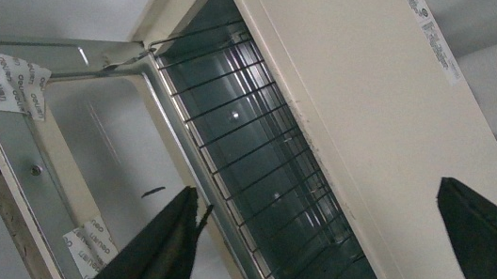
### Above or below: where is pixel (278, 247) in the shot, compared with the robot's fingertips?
below

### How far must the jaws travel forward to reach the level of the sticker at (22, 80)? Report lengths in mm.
104

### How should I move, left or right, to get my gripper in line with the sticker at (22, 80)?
left

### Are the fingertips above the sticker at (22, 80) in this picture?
no

